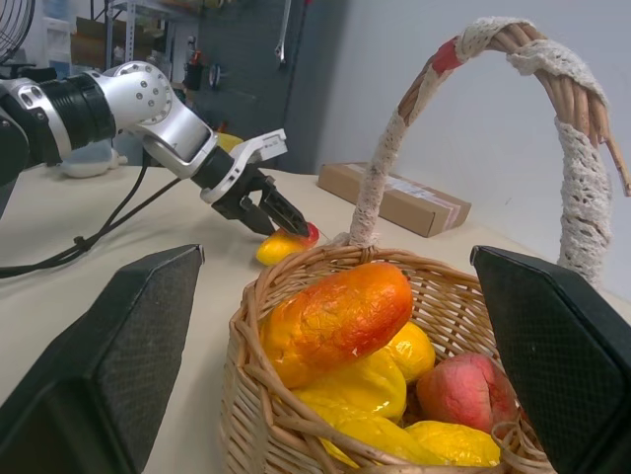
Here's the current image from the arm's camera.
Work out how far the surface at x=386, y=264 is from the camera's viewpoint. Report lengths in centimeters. Close to 24.5 centimeters.
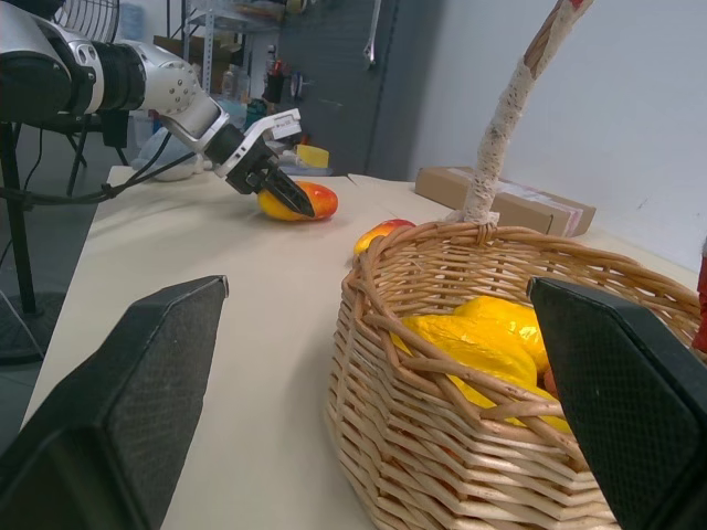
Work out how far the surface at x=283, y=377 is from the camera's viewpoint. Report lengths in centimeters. Close to 28.0 centimeters.
